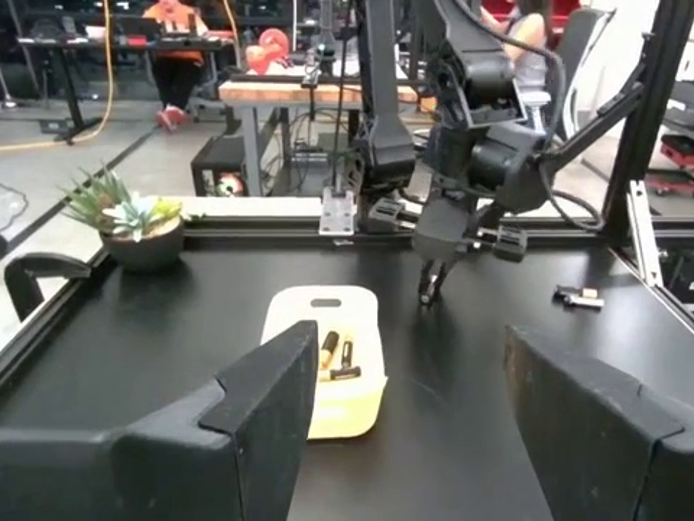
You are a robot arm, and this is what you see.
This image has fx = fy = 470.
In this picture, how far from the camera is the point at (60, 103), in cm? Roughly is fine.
470cm
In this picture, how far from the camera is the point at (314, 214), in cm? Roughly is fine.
78cm
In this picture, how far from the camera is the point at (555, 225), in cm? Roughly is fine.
75cm
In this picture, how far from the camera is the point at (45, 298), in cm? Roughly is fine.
60cm
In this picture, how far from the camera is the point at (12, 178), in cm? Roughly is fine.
324cm
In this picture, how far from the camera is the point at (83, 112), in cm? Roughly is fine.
448cm
